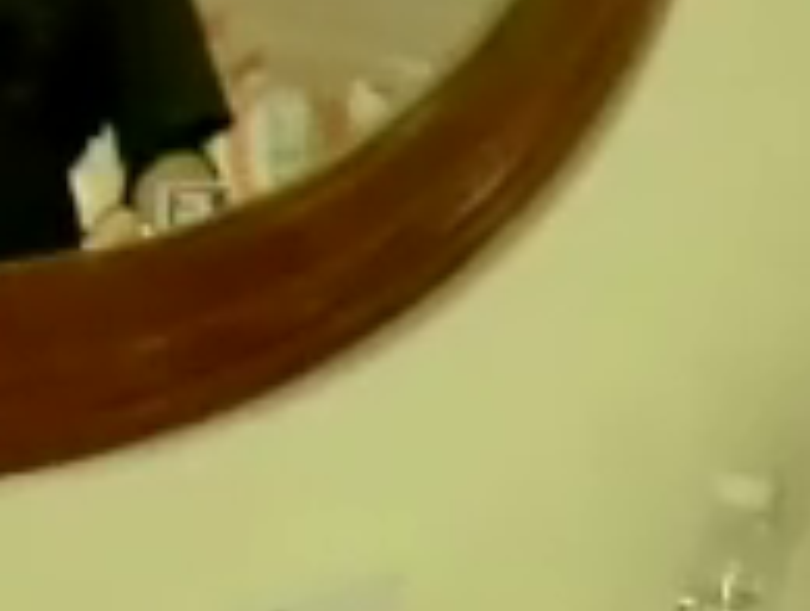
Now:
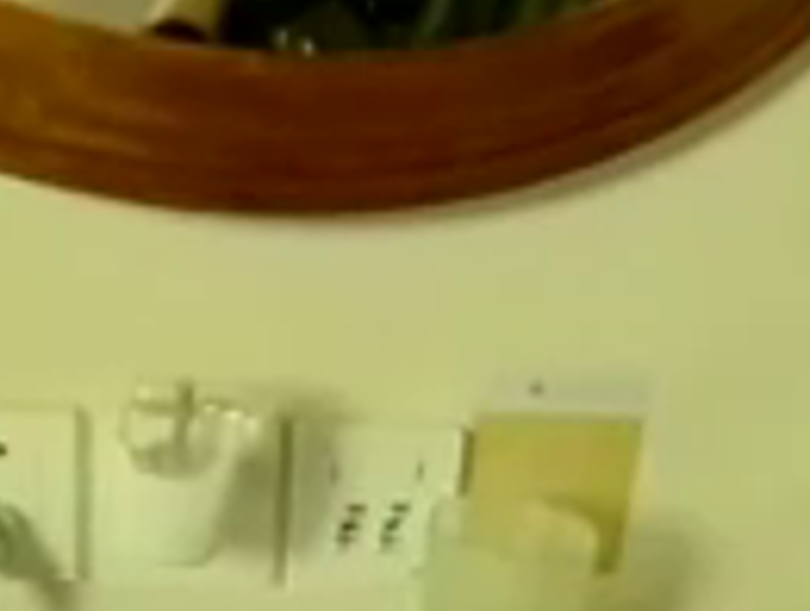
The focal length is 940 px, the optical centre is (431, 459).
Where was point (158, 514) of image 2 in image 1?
out of view
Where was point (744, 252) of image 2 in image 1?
[488, 422]
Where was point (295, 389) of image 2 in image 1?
out of view
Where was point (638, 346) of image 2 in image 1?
[384, 547]
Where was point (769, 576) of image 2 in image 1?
out of view
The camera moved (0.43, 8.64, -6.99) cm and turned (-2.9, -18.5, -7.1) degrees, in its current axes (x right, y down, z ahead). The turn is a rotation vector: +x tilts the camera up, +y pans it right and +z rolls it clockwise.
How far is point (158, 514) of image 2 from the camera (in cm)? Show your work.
Match in image 1: out of view, so can't triangulate
Estimated depth ≈ 38.4 cm
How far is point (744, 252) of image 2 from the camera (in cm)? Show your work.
Match in image 1: (488, 422)
Lens distortion: too large to triangulate
Estimated depth ≈ 50.3 cm
